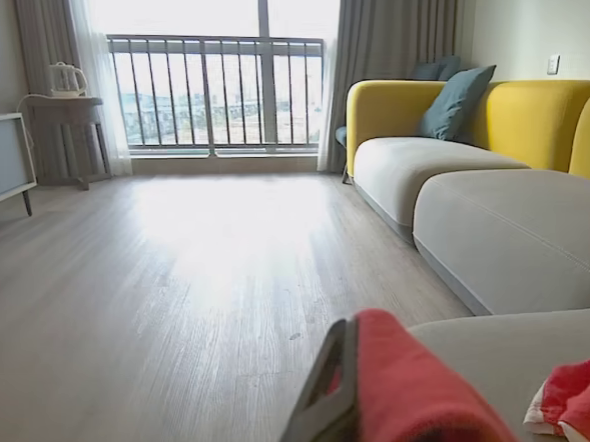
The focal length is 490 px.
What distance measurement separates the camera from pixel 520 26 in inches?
103.64

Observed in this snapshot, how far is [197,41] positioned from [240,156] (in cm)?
85.1

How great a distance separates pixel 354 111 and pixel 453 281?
1.714 meters

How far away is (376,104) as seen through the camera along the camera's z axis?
2.849m

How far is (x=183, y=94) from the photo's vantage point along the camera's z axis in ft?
12.310

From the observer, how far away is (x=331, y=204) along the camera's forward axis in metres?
2.648

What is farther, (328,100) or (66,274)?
(328,100)

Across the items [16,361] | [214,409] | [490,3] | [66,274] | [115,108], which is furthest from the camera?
[115,108]

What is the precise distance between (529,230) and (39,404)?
3.586ft

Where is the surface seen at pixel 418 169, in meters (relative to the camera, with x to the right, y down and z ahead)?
(0.463, -0.192, 1.831)

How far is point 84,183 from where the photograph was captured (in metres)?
3.131

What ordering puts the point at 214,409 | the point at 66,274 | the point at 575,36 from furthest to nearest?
the point at 575,36
the point at 66,274
the point at 214,409

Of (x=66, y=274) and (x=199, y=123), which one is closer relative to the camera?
(x=66, y=274)

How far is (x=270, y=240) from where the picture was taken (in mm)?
2089

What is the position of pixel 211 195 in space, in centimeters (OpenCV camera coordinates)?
(-46.7, -13.9, 293.2)

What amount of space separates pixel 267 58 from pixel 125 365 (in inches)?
117.41

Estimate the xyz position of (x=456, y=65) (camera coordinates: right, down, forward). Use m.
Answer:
(1.069, -1.031, 3.238)

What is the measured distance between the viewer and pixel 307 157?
12.442 feet

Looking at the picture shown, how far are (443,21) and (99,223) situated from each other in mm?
2641

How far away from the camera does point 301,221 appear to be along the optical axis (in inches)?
92.62

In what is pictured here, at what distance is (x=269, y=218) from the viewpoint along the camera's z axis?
241.0 centimetres

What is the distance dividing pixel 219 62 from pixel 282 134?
0.675m
